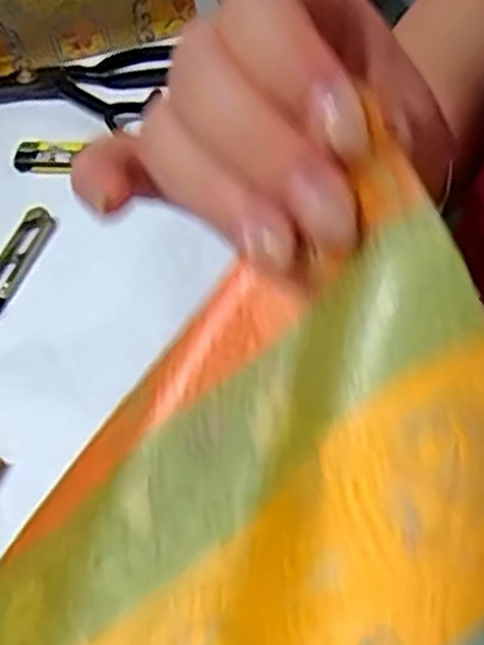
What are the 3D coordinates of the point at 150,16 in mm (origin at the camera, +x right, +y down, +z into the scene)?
(-68, -228, 598)

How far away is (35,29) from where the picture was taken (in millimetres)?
579

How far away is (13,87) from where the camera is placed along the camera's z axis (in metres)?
0.576

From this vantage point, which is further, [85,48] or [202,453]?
[85,48]

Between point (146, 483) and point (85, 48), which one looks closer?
point (146, 483)

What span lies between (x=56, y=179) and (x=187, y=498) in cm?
38.8

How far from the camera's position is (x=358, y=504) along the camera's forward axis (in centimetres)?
16.1

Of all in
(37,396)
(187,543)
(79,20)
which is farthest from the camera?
(79,20)

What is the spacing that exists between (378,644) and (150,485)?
0.199 ft

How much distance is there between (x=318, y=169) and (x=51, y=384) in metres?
0.299

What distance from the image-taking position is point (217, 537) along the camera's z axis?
0.598 ft

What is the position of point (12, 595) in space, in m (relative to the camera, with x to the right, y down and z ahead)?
(-0.056, 0.066, 0.196)

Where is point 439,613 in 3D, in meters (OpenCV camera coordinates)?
(0.038, 0.056, 0.156)

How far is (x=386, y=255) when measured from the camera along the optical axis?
0.168 meters

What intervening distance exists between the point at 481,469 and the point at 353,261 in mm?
50

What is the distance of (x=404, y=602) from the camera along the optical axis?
0.156 m

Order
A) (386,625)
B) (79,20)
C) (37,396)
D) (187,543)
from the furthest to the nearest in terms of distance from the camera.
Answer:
(79,20)
(37,396)
(187,543)
(386,625)

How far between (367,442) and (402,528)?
0.018 m

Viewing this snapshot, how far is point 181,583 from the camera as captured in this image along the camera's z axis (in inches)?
7.18

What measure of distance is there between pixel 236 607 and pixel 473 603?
5.1 cm

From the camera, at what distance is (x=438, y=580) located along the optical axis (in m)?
0.157

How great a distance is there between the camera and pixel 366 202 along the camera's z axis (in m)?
0.171

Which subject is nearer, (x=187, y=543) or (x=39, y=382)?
(x=187, y=543)
